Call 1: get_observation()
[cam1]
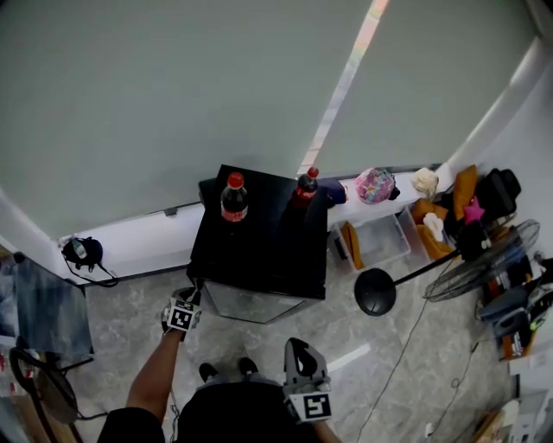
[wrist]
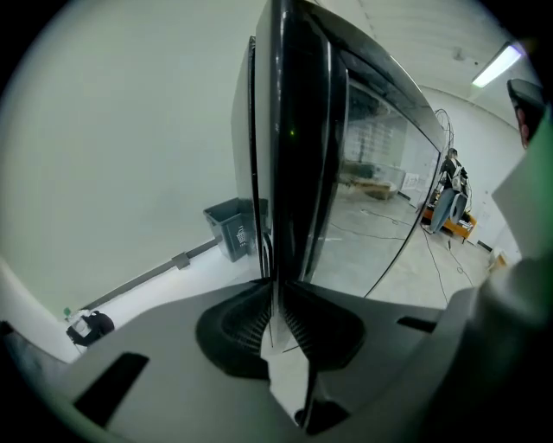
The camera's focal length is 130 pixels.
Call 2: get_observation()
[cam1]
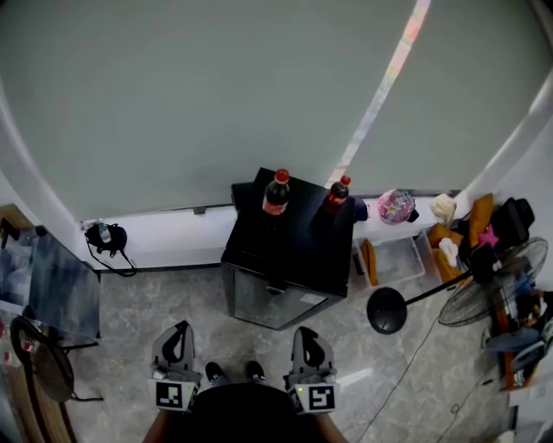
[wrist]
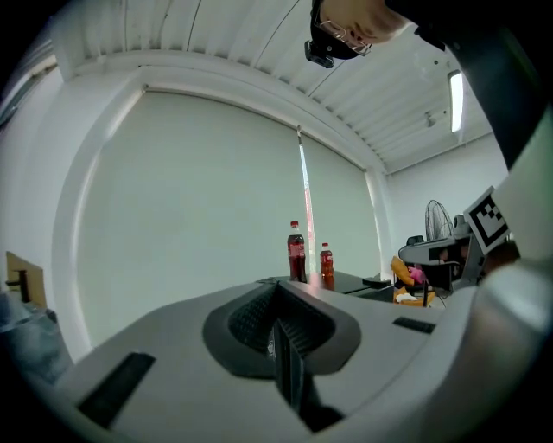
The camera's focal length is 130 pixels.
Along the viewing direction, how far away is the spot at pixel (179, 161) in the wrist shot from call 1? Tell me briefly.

Roughly 16.7 inches from the viewpoint.

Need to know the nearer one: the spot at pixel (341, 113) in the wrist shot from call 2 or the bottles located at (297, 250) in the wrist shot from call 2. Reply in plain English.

The bottles located at (297, 250) in the wrist shot from call 2, I think.

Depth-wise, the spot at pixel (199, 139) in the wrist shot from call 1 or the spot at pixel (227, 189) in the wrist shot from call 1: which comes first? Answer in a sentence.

It's the spot at pixel (199, 139) in the wrist shot from call 1.

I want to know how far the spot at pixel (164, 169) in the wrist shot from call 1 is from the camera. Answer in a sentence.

The depth is 15.3 inches.

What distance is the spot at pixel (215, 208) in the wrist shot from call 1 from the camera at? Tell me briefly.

Maybe 25.2 inches.

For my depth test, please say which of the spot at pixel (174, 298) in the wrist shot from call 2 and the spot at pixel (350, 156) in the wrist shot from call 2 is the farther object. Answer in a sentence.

The spot at pixel (350, 156) in the wrist shot from call 2, it's more distant.

